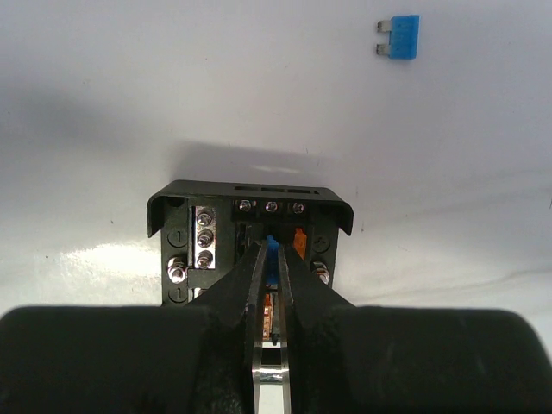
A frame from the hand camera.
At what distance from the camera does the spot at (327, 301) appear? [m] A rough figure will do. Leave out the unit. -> 0.08
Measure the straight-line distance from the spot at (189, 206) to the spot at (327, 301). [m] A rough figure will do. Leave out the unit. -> 0.09
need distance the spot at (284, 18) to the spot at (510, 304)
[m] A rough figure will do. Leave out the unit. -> 0.21
